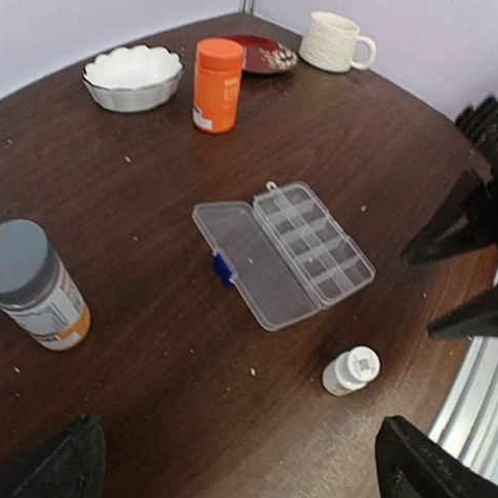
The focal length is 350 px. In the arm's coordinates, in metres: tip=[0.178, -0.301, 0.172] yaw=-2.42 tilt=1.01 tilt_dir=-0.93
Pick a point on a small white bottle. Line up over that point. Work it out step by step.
Small white bottle: pixel (356, 367)
Where the gripper would land: (212, 454)
Error right in the picture ≈ 0.094 m
Error up in the picture ≈ 0.056 m
Picture right, in the arm's axes = (cos(yaw), sin(yaw)) = (cos(-2.42), sin(-2.42)) = (-0.751, -0.661)
Picture up, in the arm's axes = (-sin(yaw), cos(yaw)) = (0.661, -0.751)
Move = error right · picture right + error up · picture up = 0.094 · (-0.751, -0.661) + 0.056 · (0.661, -0.751) = (-0.034, -0.104) m
Goal = tip + move = (0.178, -0.301) + (-0.034, -0.104) = (0.144, -0.405) m
Distance to move = √((-0.034)² + (-0.104)²) = 0.109 m
Lined up already (within 0.02 m)? 0.109 ≥ 0.02, so no
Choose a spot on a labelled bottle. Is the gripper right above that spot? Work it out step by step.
Labelled bottle: pixel (17, 265)
Where the gripper would land: (212, 454)
Error right in the picture ≈ -0.122 m
Error up in the picture ≈ 0.084 m
Picture right, in the arm's axes = (cos(yaw), sin(yaw)) = (cos(-2.42), sin(-2.42)) = (-0.751, -0.661)
Picture up, in the arm's axes = (-sin(yaw), cos(yaw)) = (0.661, -0.751)
Move = error right · picture right + error up · picture up = -0.122 · (-0.751, -0.661) + 0.084 · (0.661, -0.751) = (0.147, 0.018) m
Goal = tip + move = (0.178, -0.301) + (0.147, 0.018) = (0.325, -0.283) m
Distance to move = √(0.147² + 0.018²) = 0.148 m
Lined up (within 0.02 m)? 0.148 ≥ 0.02, so no
